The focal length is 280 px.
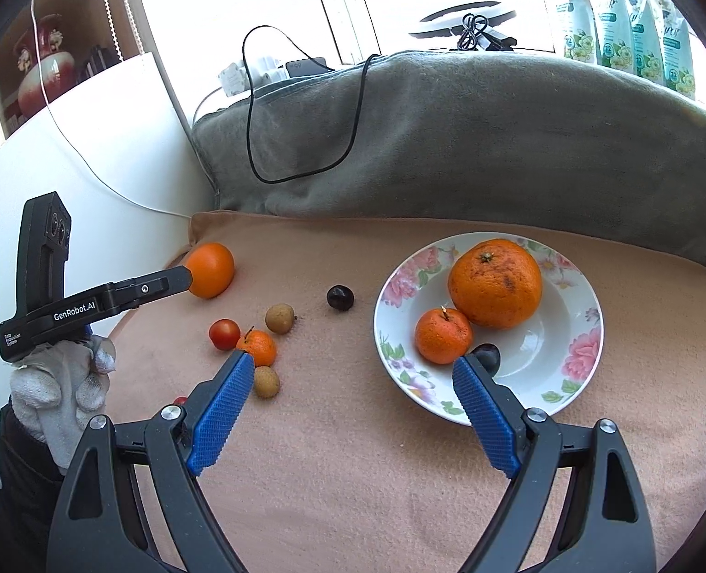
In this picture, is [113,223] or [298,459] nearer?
[298,459]

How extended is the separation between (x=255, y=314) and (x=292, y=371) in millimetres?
93

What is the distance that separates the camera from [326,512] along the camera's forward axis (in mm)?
139

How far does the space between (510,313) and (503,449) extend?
128mm

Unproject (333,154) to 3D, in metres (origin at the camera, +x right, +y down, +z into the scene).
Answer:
(-0.022, -0.149, 0.296)

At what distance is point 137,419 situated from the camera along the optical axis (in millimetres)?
219

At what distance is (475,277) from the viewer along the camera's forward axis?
18.1 cm

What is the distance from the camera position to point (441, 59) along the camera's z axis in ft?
0.592

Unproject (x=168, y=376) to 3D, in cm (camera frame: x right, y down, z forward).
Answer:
(-20.4, 10.2, 25.5)

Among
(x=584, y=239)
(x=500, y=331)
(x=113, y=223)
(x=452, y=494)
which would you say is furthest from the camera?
(x=113, y=223)

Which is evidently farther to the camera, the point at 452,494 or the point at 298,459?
the point at 298,459

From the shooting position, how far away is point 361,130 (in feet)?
0.855

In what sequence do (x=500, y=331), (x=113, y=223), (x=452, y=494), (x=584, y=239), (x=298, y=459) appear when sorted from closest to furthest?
1. (x=452, y=494)
2. (x=298, y=459)
3. (x=500, y=331)
4. (x=584, y=239)
5. (x=113, y=223)

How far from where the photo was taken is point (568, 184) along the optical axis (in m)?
0.196

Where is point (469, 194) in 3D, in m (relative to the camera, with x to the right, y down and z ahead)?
(0.117, -0.092, 0.256)

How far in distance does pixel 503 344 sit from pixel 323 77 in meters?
0.311

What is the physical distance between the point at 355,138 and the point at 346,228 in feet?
0.389

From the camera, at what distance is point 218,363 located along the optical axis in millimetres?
259

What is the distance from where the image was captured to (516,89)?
160mm

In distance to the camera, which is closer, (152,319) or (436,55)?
(436,55)

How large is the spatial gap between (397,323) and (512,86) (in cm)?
21.9

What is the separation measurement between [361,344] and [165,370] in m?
0.229

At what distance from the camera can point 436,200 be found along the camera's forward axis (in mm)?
277
